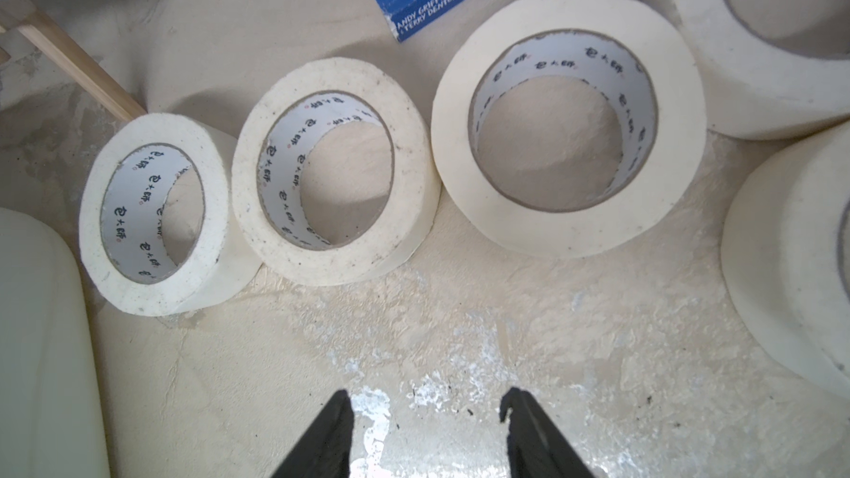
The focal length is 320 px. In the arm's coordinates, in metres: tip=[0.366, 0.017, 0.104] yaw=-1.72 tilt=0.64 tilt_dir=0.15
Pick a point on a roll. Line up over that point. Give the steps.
Roll: at (592, 36)
Where the gripper would land: (466, 349)
Error right in the picture ≈ 0.065 m
Error up in the picture ≈ 0.140 m
Picture right, in the arm's axes = (cos(yaw), sin(yaw)) = (cos(-1.72), sin(-1.72)) = (-0.149, -0.989)
Picture up, in the arm's axes = (-sin(yaw), cos(yaw)) = (0.989, -0.149)
Move = error right × picture right + error up × picture up = 0.065 × (-0.149, -0.989) + 0.140 × (0.989, -0.149) = (0.129, -0.085) m
Target = tip + move = (0.366, 0.017) + (0.129, -0.085) = (0.495, -0.068) m
Distance to move = √(0.129² + (-0.085)²) = 0.154 m
Lined up before the move (within 0.02 m)? 0.154 ≥ 0.02, so no
